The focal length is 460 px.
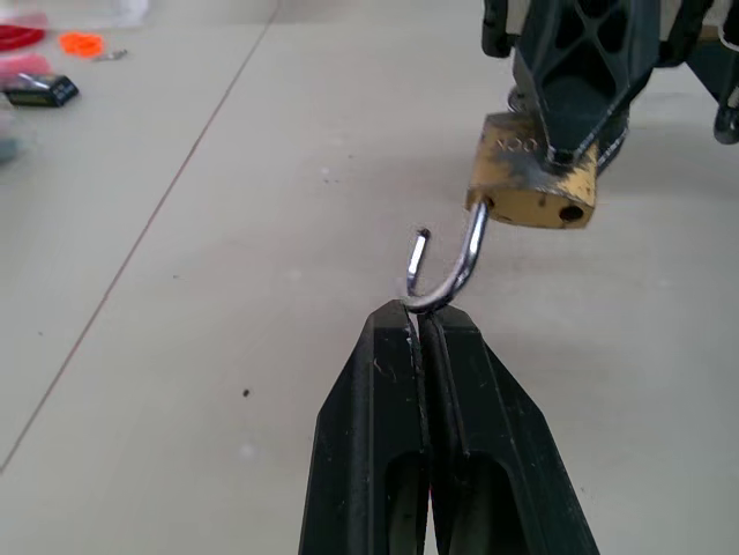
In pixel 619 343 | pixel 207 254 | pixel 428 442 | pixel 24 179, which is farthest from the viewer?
pixel 24 179

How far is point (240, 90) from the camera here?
1.226 feet

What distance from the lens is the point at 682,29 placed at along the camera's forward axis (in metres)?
0.121

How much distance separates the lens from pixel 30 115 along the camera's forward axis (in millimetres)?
359

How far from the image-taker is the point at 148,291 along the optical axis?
23.4 centimetres

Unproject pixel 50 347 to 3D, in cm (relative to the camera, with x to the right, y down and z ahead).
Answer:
(-15.1, 3.2, 21.4)

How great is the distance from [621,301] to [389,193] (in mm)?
139

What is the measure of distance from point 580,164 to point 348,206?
0.192 metres

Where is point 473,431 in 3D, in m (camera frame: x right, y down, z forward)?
(0.014, 0.020, 0.060)

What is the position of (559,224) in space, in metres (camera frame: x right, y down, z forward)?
(0.038, -0.011, 0.092)

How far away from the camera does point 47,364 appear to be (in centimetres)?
20.8

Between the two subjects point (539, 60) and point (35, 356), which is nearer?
point (539, 60)

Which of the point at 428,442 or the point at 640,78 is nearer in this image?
the point at 428,442

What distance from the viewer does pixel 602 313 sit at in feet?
0.702

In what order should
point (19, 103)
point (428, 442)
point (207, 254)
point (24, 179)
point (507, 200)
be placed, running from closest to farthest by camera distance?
point (428, 442)
point (507, 200)
point (207, 254)
point (24, 179)
point (19, 103)

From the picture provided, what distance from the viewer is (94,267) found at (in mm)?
247

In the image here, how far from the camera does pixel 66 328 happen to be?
0.220 metres

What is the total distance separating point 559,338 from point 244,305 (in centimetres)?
15.0

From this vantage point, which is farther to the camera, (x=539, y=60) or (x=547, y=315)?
(x=547, y=315)

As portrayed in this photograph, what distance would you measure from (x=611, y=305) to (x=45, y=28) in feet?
1.911

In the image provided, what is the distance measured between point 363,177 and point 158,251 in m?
0.129

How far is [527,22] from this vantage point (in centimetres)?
9.8

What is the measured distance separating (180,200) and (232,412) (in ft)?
0.502
